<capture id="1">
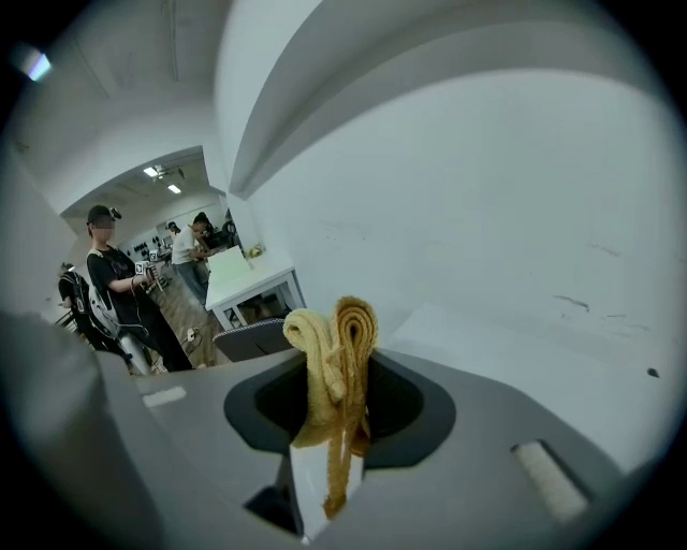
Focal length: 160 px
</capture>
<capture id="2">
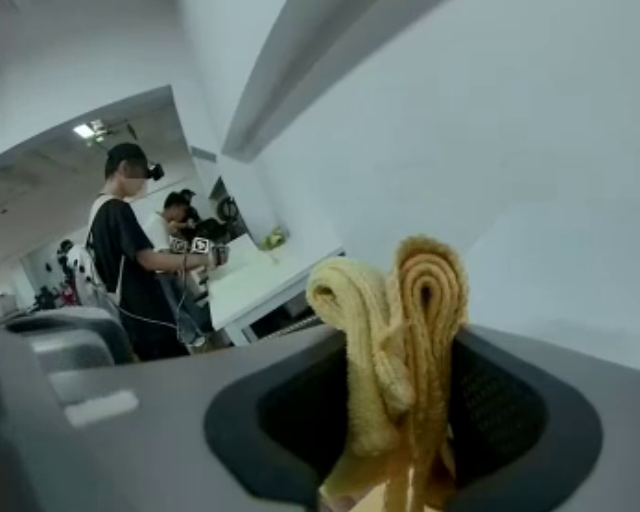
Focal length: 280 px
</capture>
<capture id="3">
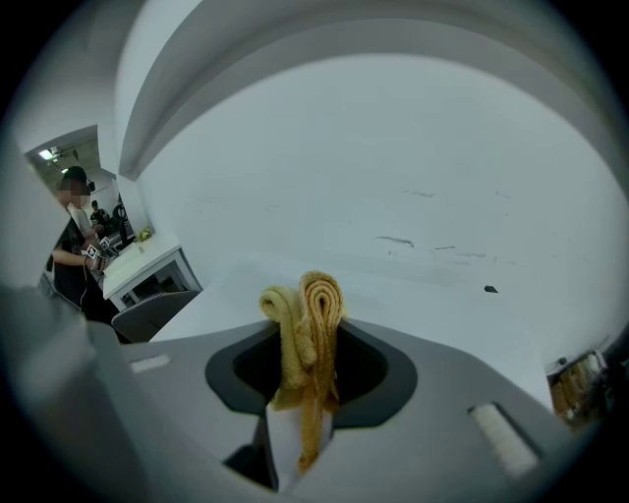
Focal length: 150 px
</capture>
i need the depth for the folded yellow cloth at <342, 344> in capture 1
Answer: about 3.4 in
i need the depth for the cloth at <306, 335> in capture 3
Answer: about 3.2 in
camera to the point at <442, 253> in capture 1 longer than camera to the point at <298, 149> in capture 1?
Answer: no
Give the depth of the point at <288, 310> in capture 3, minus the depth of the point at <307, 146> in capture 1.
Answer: -15.9 in
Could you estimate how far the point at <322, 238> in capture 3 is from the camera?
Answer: about 13.6 in
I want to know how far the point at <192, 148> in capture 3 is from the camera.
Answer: about 15.1 in
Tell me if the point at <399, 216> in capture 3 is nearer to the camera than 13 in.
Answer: yes
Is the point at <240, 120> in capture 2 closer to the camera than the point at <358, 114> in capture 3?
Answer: no
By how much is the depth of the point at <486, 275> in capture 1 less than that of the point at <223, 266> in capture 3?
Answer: 15.3 in
